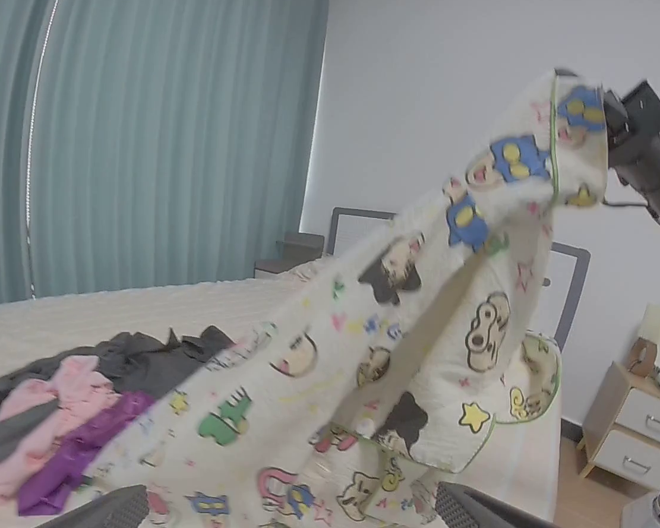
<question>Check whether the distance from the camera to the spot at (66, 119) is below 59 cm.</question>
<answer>No.</answer>
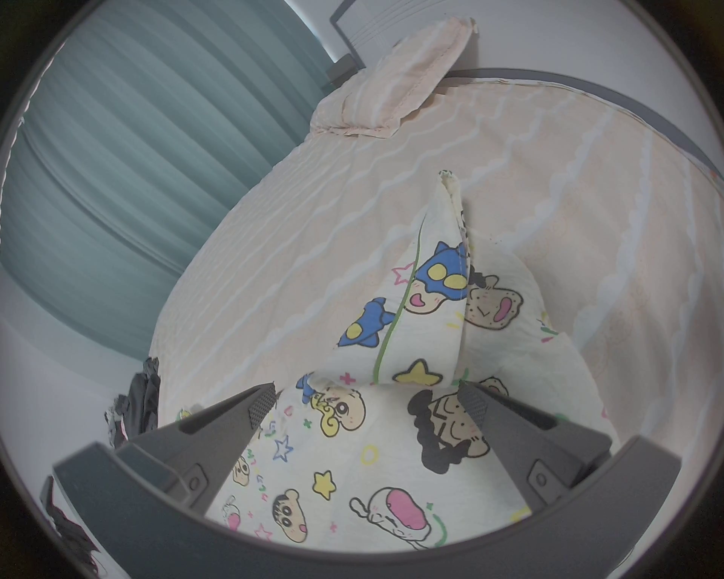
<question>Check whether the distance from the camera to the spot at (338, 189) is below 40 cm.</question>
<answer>Yes.</answer>
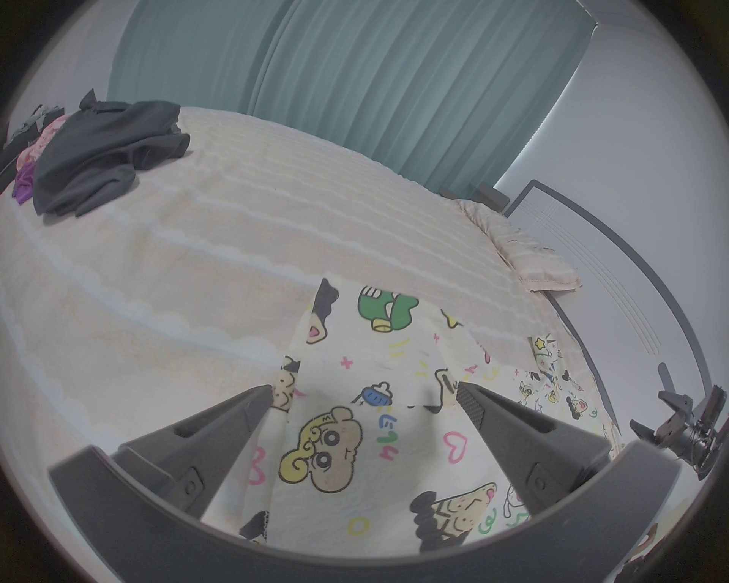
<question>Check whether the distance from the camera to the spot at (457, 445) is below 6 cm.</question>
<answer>No.</answer>
